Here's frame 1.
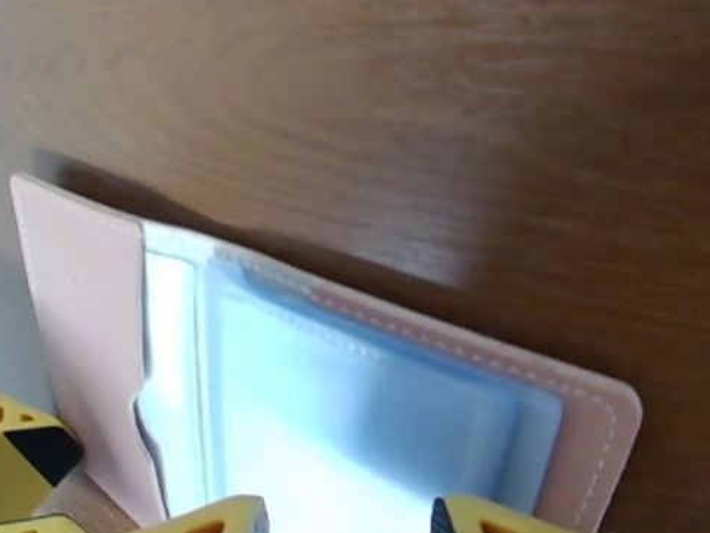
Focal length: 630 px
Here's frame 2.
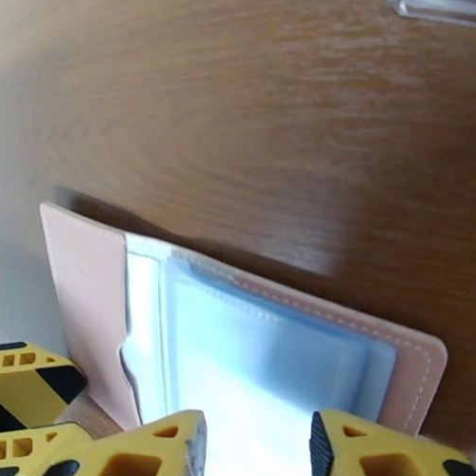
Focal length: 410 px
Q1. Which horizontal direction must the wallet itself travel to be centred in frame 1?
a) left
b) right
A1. b)

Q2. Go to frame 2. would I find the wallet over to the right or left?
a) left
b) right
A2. a)

